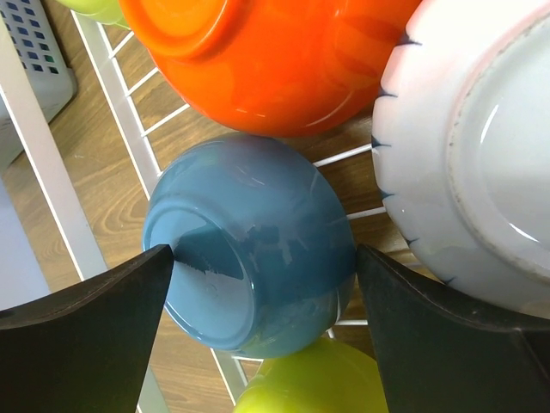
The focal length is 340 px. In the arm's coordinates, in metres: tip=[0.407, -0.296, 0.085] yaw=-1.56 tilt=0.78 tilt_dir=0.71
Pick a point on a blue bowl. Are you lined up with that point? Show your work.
Blue bowl: at (250, 249)
Going straight down, the gripper lands at: (262, 253)
Error right in the picture ~ 0.008 m (measured parallel to the ground, though from here the point appears left of the landing spot)
Error up in the picture ~ 0.012 m
Picture right, in the arm's axes = (cos(yaw), sin(yaw)) = (cos(-1.56), sin(-1.56)) = (0.011, -1.000)
Picture up, in the arm's axes = (-sin(yaw), cos(yaw)) = (1.000, 0.011)
Move = error right * picture right + error up * picture up = 0.008 * (0.011, -1.000) + 0.012 * (1.000, 0.011) = (0.012, -0.008) m
Goal = tip + move = (0.407, -0.296) + (0.012, -0.008) = (0.419, -0.304) m
Distance to move = sqrt(0.012**2 + (-0.008)**2) = 0.014 m
Lined up (within 0.02 m)? 0.014 < 0.02, so yes
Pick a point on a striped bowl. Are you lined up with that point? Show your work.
Striped bowl: at (464, 155)
Going straight down, the gripper lands at: (262, 253)
Error right in the picture ~ 0.074 m
Error up in the picture ~ 0.053 m
Picture right, in the arm's axes = (cos(yaw), sin(yaw)) = (cos(-1.56), sin(-1.56)) = (0.011, -1.000)
Picture up, in the arm's axes = (-sin(yaw), cos(yaw)) = (1.000, 0.011)
Move = error right * picture right + error up * picture up = 0.074 * (0.011, -1.000) + 0.053 * (1.000, 0.011) = (0.054, -0.073) m
Goal = tip + move = (0.407, -0.296) + (0.054, -0.073) = (0.461, -0.369) m
Distance to move = sqrt(0.054**2 + (-0.073)**2) = 0.091 m
Lined up (within 0.02 m)? 0.091 >= 0.02, so no
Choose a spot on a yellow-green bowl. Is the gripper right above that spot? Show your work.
Yellow-green bowl: at (309, 388)
Going straight down, the gripper lands at: (262, 253)
Error right in the picture ~ 0.026 m
Error up in the picture ~ -0.058 m
Picture right, in the arm's axes = (cos(yaw), sin(yaw)) = (cos(-1.56), sin(-1.56)) = (0.011, -1.000)
Picture up, in the arm's axes = (-sin(yaw), cos(yaw)) = (1.000, 0.011)
Move = error right * picture right + error up * picture up = 0.026 * (0.011, -1.000) + (-0.058) * (1.000, 0.011) = (-0.058, -0.027) m
Goal = tip + move = (0.407, -0.296) + (-0.058, -0.027) = (0.349, -0.323) m
Distance to move = sqrt((-0.058)**2 + (-0.027)**2) = 0.064 m
Lined up (within 0.02 m)? 0.064 >= 0.02, so no
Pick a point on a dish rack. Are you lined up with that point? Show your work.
Dish rack: at (113, 103)
Going straight down, the gripper lands at: (262, 253)
Error right in the picture ~ -0.120 m
Error up in the picture ~ 0.064 m
Picture right, in the arm's axes = (cos(yaw), sin(yaw)) = (cos(-1.56), sin(-1.56)) = (0.011, -1.000)
Picture up, in the arm's axes = (-sin(yaw), cos(yaw)) = (1.000, 0.011)
Move = error right * picture right + error up * picture up = -0.120 * (0.011, -1.000) + 0.064 * (1.000, 0.011) = (0.063, 0.121) m
Goal = tip + move = (0.407, -0.296) + (0.063, 0.121) = (0.470, -0.175) m
Distance to move = sqrt(0.063**2 + 0.121**2) = 0.136 m
Lined up (within 0.02 m)? 0.136 >= 0.02, so no
